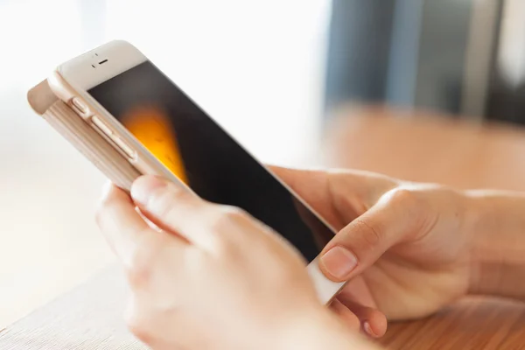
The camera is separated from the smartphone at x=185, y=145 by 16 inches.
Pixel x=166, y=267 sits 13 inches from the camera.
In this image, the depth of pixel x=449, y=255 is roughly 18 inches.
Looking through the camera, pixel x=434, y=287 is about 17 inches away.
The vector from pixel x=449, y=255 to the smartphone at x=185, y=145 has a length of 5 inches.
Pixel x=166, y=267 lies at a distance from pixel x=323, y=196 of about 5 inches.
